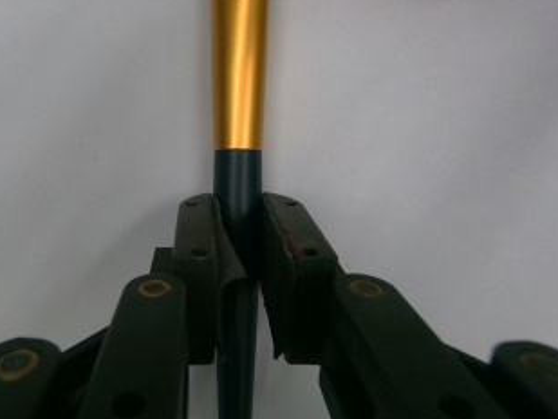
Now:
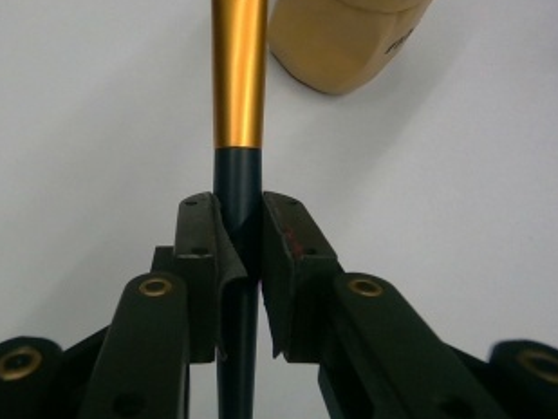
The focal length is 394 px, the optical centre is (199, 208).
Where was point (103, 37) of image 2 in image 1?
out of view
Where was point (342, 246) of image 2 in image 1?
[471, 294]
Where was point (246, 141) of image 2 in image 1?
moved
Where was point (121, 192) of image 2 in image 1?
[60, 217]
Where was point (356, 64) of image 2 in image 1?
out of view
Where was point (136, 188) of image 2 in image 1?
[85, 208]
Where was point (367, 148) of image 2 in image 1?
[536, 91]
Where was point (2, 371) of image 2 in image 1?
on the gripper
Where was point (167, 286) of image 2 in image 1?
on the gripper
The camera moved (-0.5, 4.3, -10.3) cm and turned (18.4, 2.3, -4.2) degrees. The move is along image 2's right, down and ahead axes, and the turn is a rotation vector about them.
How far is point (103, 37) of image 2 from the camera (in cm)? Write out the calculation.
In image 1: out of view, so can't triangulate
Estimated depth: about 23.7 cm
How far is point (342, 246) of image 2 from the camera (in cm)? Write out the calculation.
In image 1: (471, 294)
Lens distortion: small
Without the rotation = (471, 294) rotated by (-18.4, -2.3, 4.2) degrees = (472, 460)
Parallax in y = 460 - 246 = 214 px
Pixels from centre = 460 - 208 = 252 px
Depth = (focal length * move down - pixels from centre * move ahead) / parallax = (394 * 4.3 - 252 * (-10.3)) / 214 = (1694.2 - (-2595.6)) / 214 = 4289.8 / 214 = 20.0 cm
